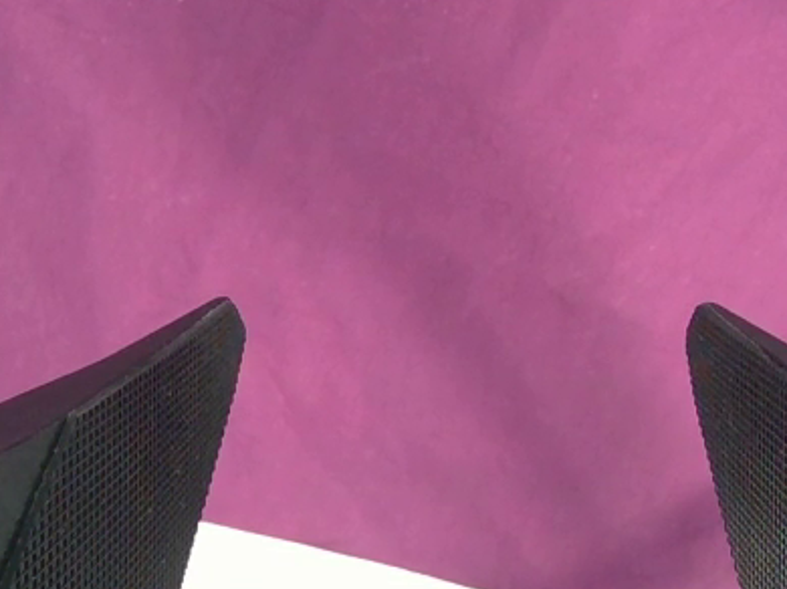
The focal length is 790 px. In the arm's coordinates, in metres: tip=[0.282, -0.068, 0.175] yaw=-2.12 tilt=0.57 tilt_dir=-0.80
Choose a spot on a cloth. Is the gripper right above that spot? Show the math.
Cloth: at (471, 49)
Going straight down, the gripper lands at: (400, 142)
Offset right in the image ≈ 0.027 m
Offset up in the image ≈ 0.035 m
Image right, in the arm's axes = (cos(yaw), sin(yaw)) = (cos(-2.12), sin(-2.12)) = (-0.522, -0.853)
Image up, in the arm's axes = (-sin(yaw), cos(yaw)) = (0.853, -0.522)
Move = offset right × image right + offset up × image up = 0.027 × (-0.522, -0.853) + 0.035 × (0.853, -0.522) = (0.016, -0.041) m
Goal = tip + move = (0.282, -0.068) + (0.016, -0.041) = (0.298, -0.109) m
Length of the move = √(0.016² + (-0.041)²) = 0.044 m
Lined up (within 0.02 m)? 0.044 ≥ 0.02, so no
